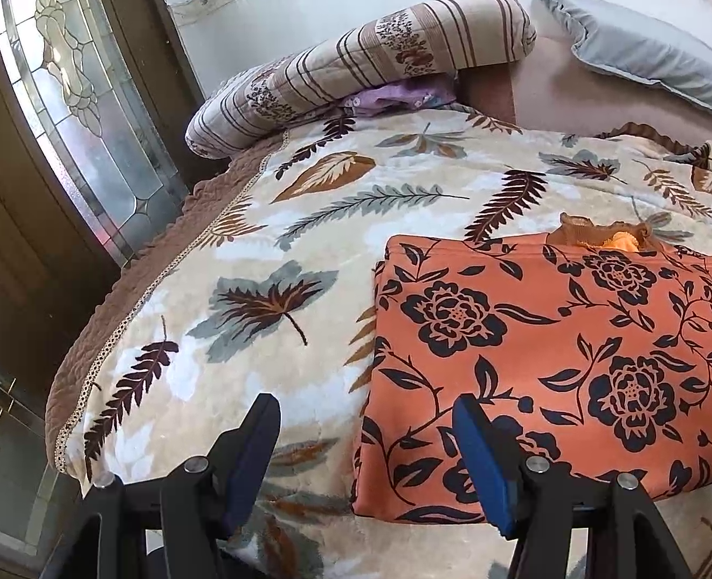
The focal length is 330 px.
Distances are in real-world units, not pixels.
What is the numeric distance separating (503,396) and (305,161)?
20.81 inches

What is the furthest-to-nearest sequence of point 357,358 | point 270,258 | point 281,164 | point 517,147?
point 281,164 > point 517,147 > point 270,258 > point 357,358

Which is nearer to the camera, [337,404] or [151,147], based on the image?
[337,404]

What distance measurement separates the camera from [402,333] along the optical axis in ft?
0.77

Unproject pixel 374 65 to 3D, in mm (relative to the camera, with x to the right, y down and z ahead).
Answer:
(29, -392, 480)

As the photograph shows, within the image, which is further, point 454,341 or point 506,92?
point 506,92

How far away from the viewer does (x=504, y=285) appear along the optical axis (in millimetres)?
255

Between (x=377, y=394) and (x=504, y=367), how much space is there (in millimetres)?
87

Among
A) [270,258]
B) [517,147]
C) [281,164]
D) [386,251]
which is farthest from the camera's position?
[281,164]

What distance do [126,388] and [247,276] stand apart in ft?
0.64

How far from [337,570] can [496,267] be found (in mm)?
271

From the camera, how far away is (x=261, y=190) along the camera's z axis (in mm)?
544

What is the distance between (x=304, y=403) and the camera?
0.24 metres

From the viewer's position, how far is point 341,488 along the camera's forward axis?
190mm

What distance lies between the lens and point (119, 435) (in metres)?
0.26

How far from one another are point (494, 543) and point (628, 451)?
0.338 ft

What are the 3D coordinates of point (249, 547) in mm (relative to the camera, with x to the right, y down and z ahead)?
(-80, 185, 177)

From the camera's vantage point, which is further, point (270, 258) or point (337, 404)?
point (270, 258)

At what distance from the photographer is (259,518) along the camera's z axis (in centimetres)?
18.7

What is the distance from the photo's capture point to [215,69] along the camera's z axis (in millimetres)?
898

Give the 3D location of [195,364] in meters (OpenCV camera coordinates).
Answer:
(-0.158, 0.071, 0.292)

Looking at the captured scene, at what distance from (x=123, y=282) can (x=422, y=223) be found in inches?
18.25

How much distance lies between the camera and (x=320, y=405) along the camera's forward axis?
23.7 cm
